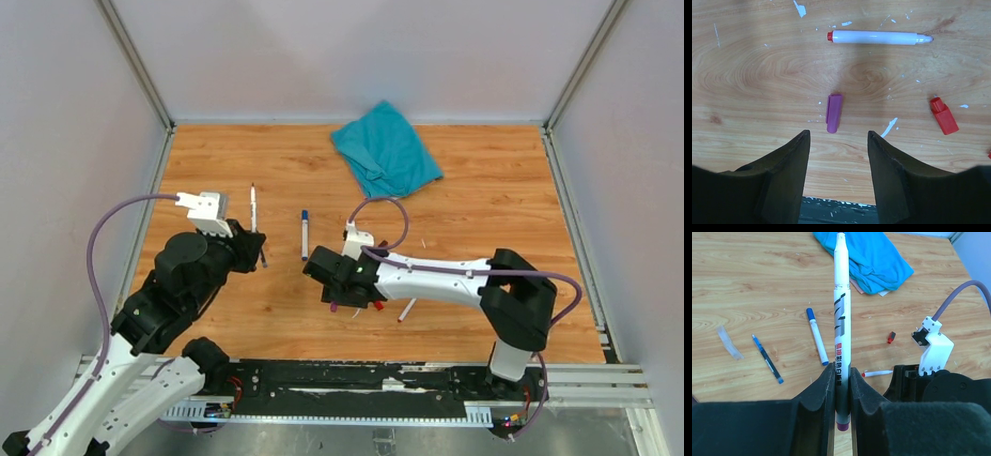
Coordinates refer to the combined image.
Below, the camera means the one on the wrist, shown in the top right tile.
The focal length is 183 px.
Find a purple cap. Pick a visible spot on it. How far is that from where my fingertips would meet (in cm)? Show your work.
Where the fingertips would meet: at (832, 134), depth: about 14.9 cm
Purple cap: at (834, 113), depth: about 18.0 cm
Forward = object depth - fingertip depth = 18.0 - 14.9 = 3.1 cm
Right of the fingertips: about 0.1 cm
Down from the fingertips: about -1.7 cm
Straight-line distance = sqrt(forward^2 + right^2 + down^2) = sqrt(3.1^2 + 0.1^2 + (-1.7)^2) = 3.5 cm
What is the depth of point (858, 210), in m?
0.239
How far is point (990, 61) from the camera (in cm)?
14.1
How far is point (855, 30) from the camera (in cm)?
15.3
